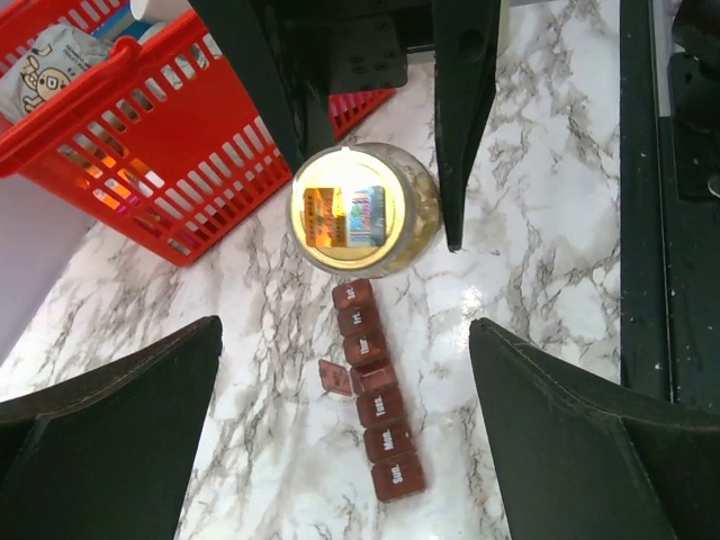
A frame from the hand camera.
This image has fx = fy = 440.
From where the camera sits, does pixel (187, 54) lie nearer than pixel (1, 275)?
Yep.
From where the camera sits, does pixel (468, 195) lie nearer than pixel (73, 448)?
Nope.
From where the camera sits, does pixel (88, 421) lie nearer than pixel (236, 275)?
Yep.
How far away from the viewer does pixel (260, 156) sit?
~51.3 cm.
Distance from pixel (88, 421) to pixel (468, 195)?
~44.7 cm.
What is the Euclidean distance between pixel (1, 275) and pixel (260, 156)?
~38.6 cm.
